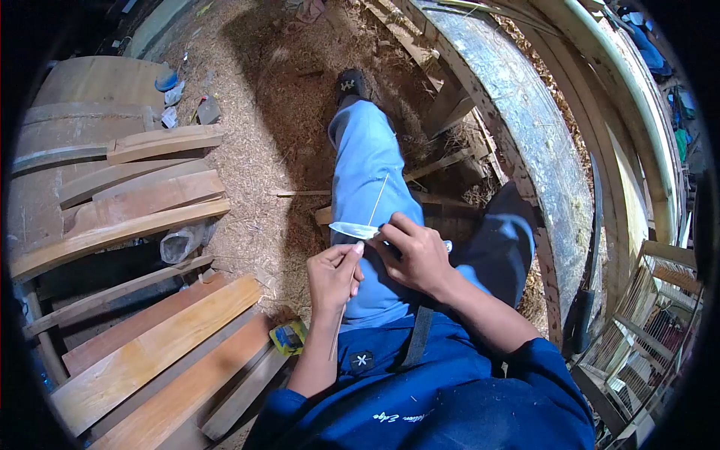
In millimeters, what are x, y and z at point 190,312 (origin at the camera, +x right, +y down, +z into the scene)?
(-551, 273, 557)

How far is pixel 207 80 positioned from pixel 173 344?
130.6 centimetres

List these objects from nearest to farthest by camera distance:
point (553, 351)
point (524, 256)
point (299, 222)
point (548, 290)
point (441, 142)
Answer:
point (553, 351) → point (548, 290) → point (524, 256) → point (441, 142) → point (299, 222)

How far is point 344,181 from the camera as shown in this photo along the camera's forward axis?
14.87 inches

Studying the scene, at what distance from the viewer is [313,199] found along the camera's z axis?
2.755 feet

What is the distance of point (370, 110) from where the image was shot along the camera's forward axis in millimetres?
375

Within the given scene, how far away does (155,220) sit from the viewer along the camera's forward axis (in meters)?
0.544

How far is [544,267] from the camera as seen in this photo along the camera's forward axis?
0.301 m

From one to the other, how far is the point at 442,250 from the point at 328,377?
0.292 metres

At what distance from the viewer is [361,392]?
0.871 feet

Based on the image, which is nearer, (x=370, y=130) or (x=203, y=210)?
(x=370, y=130)

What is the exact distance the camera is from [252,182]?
0.852m

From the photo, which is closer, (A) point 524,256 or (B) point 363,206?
(B) point 363,206

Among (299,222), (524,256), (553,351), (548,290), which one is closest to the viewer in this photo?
(553,351)

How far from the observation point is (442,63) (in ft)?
0.992

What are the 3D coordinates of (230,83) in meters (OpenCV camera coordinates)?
(-0.665, -0.740, 0.859)

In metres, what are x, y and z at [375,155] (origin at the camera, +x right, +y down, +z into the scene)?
(0.024, -0.120, 0.367)

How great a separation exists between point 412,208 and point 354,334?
242 mm

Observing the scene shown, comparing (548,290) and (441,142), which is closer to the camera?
(548,290)

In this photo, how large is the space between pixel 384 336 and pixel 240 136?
950mm

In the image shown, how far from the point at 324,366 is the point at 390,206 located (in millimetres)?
289

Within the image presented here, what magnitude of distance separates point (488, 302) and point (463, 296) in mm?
49

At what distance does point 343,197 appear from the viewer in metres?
0.380
